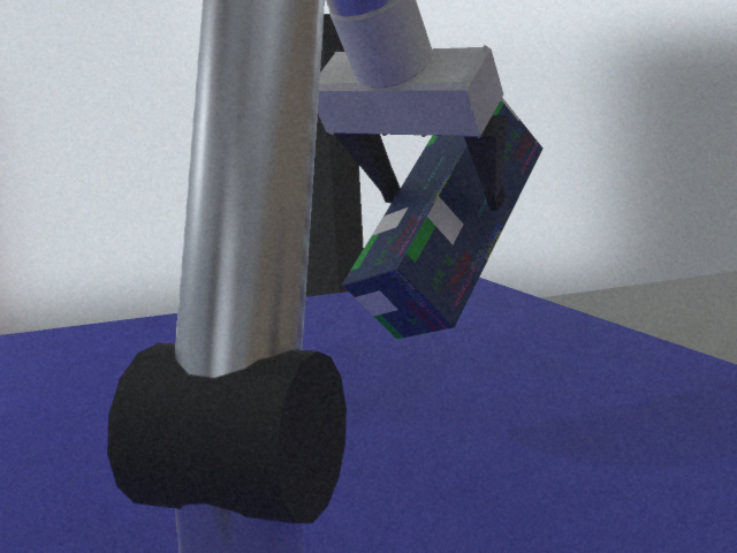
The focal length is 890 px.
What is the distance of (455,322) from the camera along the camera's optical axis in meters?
0.677

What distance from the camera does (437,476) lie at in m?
0.635

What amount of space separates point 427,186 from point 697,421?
0.286 meters

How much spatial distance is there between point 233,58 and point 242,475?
18.1 centimetres

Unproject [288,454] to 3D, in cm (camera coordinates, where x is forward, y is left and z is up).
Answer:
(36.7, 3.3, -7.3)

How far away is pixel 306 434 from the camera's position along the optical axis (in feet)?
1.259

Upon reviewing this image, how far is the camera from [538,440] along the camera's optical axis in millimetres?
692

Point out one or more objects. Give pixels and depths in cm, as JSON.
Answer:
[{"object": "box", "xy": [438, 234], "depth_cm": 68.3}]

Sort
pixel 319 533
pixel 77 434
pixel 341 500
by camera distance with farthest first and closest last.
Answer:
pixel 77 434 → pixel 341 500 → pixel 319 533

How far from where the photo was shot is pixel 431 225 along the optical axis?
0.680 metres

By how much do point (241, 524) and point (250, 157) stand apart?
0.159m

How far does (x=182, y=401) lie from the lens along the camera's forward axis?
0.377m

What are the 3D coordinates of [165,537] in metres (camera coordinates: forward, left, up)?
(0.564, 0.128, -0.165)

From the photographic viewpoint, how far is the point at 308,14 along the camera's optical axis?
41.0cm

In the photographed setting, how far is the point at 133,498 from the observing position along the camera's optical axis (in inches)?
15.71

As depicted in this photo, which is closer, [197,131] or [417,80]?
[197,131]

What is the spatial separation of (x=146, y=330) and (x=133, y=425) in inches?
29.94

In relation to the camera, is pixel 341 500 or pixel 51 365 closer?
pixel 341 500
